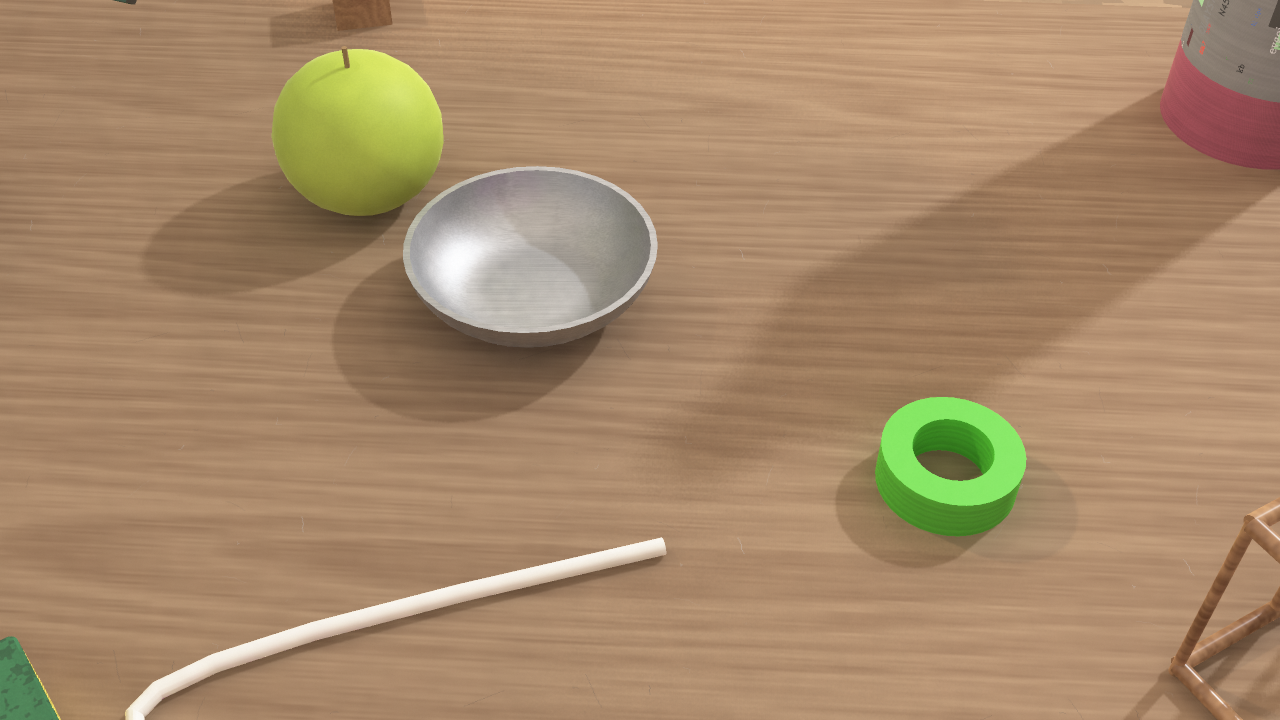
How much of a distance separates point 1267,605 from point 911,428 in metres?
0.14

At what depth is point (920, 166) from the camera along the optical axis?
699mm

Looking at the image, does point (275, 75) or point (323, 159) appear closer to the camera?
point (323, 159)

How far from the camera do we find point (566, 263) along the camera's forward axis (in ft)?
2.10

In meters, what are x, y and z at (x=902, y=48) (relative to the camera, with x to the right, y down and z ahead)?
(0.148, -0.175, 0.775)

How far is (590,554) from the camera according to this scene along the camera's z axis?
0.52 m

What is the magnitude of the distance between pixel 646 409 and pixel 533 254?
10.8 centimetres

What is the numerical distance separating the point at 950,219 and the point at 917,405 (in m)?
0.15

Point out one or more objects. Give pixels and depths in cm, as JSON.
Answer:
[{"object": "bowl", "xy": [530, 255], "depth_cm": 64.3}]

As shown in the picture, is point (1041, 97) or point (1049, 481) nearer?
point (1049, 481)

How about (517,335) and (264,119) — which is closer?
(517,335)

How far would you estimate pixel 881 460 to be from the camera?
1.781ft

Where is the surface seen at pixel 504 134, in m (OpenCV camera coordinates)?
(-0.070, -0.117, 0.716)

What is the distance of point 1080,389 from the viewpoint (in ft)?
1.94

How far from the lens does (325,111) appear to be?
0.62 meters

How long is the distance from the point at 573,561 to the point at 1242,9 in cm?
41.7

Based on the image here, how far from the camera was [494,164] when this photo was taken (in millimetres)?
698

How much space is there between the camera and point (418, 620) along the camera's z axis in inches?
19.95
